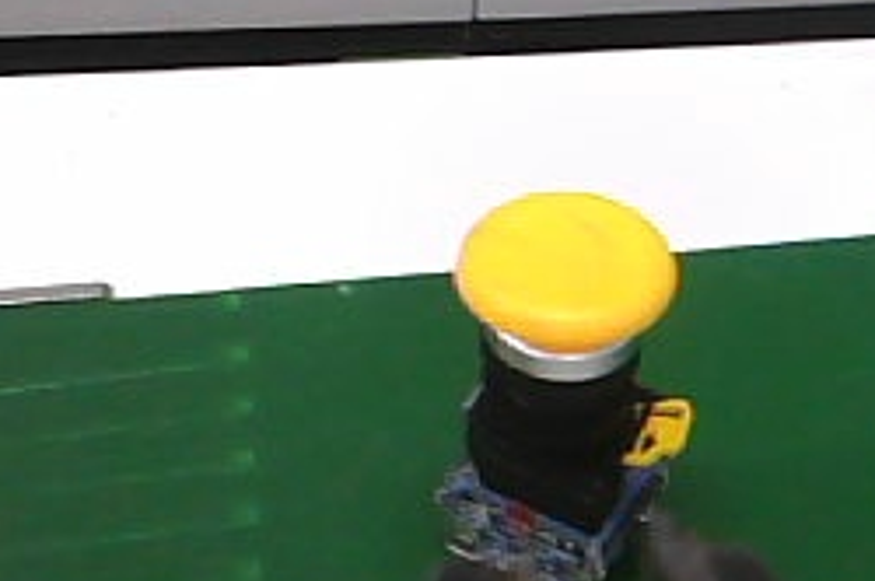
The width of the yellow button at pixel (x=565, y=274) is 0.04 meters.
